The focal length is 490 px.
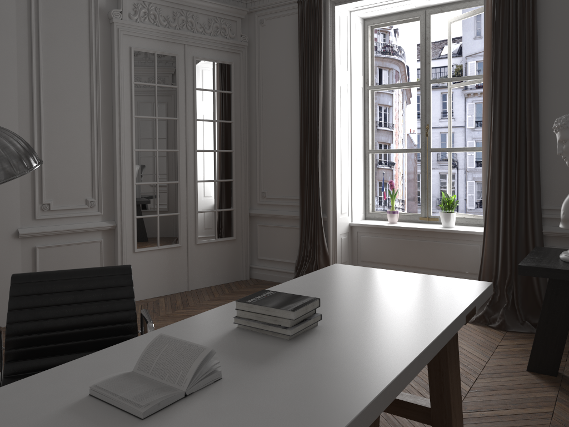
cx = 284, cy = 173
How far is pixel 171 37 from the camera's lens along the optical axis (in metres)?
5.09

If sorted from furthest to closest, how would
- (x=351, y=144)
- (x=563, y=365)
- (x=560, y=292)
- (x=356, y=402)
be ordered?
(x=351, y=144), (x=563, y=365), (x=560, y=292), (x=356, y=402)

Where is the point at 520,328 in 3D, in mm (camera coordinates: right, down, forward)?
(1894, 1239, 3935)

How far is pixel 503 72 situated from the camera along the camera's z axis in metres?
4.13

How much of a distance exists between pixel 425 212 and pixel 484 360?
215 cm

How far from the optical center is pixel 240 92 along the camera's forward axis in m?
5.67

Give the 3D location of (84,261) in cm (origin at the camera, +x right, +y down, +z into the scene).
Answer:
(-188, 82, 461)

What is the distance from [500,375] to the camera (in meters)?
3.12

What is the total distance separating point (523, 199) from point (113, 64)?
12.8 feet

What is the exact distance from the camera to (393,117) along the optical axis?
8.35 meters

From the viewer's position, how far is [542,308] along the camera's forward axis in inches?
123

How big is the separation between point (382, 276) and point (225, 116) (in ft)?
11.1

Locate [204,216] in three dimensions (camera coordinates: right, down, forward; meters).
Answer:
(-0.88, 0.47, 5.40)

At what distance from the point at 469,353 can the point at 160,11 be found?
4.18 meters

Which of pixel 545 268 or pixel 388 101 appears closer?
pixel 545 268

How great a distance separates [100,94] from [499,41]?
3643 millimetres

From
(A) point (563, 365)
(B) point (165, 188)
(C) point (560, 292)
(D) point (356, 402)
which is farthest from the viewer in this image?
(B) point (165, 188)

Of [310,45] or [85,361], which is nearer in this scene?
[85,361]

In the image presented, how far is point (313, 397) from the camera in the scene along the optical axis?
1.29 m

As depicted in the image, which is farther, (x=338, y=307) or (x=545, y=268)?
(x=545, y=268)

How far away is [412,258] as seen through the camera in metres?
5.11

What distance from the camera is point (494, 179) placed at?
4.20 metres

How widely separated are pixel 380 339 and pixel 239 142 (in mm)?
4170
